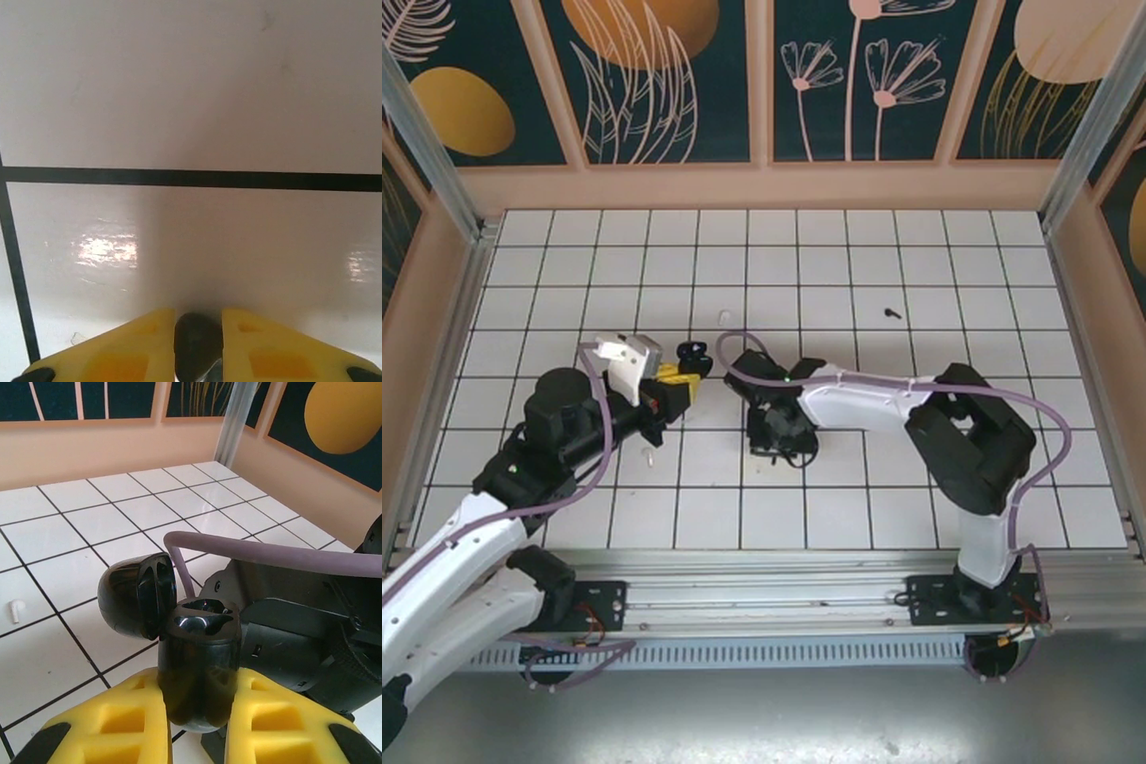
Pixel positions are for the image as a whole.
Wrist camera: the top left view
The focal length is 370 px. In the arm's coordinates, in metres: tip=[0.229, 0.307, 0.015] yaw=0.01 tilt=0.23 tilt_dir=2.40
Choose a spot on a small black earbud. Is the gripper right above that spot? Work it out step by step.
Small black earbud: at (195, 350)
Where the gripper would land: (199, 329)
Gap right in the picture ≈ 0.000 m
Gap up in the picture ≈ -0.004 m
Picture right, in the arm's axes = (cos(yaw), sin(yaw)) = (cos(0.01), sin(0.01)) = (1.000, 0.010)
Picture up, in the arm's axes = (-sin(yaw), cos(yaw)) = (-0.010, 1.000)
Move = gap right × picture right + gap up × picture up = 0.000 × (1.000, 0.010) + (-0.004) × (-0.010, 1.000) = (0.000, -0.004) m
Target = tip + move = (0.229, 0.307) + (0.000, -0.004) = (0.229, 0.303) m
Length of the move = √(0.000² + (-0.004)²) = 0.004 m
Lined up (within 0.02 m)? 0.004 < 0.02, so yes
